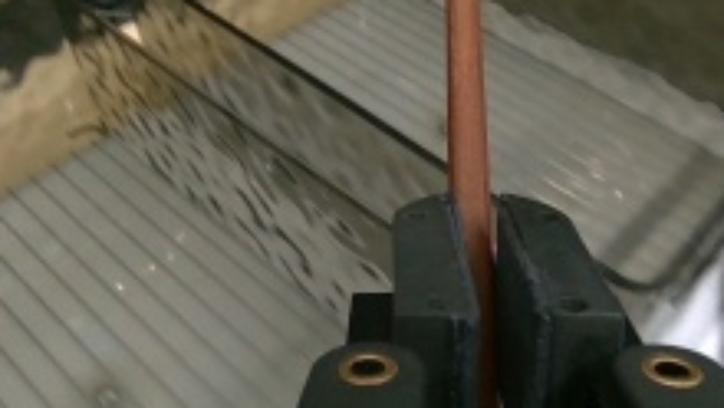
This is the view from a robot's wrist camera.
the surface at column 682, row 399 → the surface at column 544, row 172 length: 10.1 in
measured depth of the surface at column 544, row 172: 12.3 in
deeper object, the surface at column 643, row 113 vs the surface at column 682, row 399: The surface at column 643, row 113
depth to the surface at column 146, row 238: 11.6 in
